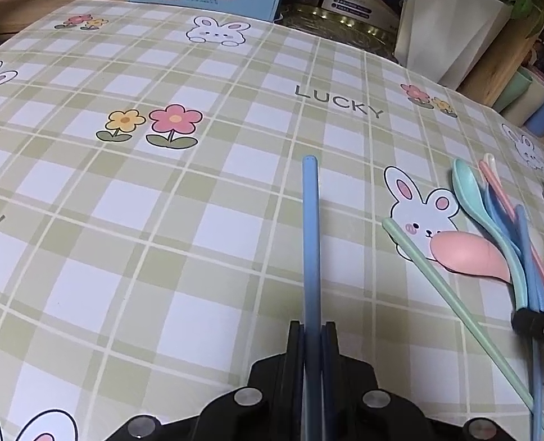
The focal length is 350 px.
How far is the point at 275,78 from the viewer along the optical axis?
0.325m

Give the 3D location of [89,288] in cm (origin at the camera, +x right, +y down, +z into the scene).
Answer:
(-9.5, 3.3, 15.9)

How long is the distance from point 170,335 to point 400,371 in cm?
12.2

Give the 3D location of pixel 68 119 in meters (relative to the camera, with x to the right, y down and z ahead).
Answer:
(-0.162, -0.081, 0.232)

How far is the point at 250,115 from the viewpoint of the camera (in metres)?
0.275

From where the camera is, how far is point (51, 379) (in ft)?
0.412

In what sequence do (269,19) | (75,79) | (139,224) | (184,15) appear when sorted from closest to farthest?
(139,224)
(75,79)
(184,15)
(269,19)

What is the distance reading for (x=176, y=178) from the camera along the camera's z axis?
21.6 centimetres

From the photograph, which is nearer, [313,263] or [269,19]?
[313,263]

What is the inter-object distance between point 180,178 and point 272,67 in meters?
0.190

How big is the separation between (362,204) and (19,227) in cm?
22.7

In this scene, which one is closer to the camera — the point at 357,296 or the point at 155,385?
the point at 155,385

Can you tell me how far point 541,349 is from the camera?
0.601 ft

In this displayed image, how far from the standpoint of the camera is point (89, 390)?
128 millimetres

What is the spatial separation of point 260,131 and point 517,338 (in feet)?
0.821

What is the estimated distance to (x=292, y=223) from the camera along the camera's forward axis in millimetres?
213

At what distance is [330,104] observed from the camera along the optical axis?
0.316 metres

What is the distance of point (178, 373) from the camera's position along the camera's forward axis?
14.3 centimetres

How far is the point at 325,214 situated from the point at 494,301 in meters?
0.141

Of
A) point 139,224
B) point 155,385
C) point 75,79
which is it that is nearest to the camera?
point 155,385

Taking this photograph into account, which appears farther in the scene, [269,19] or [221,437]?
[269,19]

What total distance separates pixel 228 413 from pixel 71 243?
0.147 meters

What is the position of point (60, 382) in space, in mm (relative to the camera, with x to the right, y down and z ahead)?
(-101, 72, 126)
